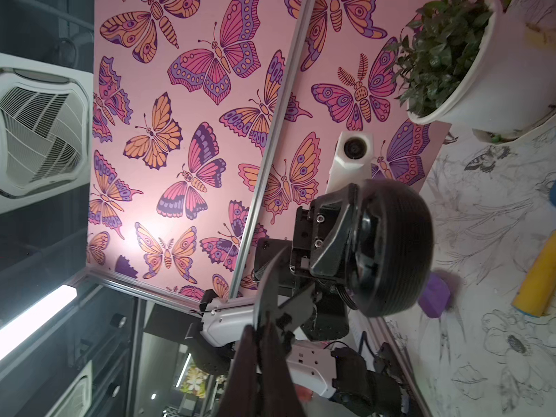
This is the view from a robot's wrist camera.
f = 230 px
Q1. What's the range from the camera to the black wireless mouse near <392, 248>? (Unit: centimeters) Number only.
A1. 9.7

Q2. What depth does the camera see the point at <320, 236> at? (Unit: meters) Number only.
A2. 0.209

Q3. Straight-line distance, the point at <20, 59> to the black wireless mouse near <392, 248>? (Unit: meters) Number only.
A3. 2.284

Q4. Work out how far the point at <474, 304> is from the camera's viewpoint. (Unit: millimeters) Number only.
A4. 403

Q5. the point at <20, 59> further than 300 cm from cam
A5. No

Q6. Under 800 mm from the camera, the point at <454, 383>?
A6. Yes

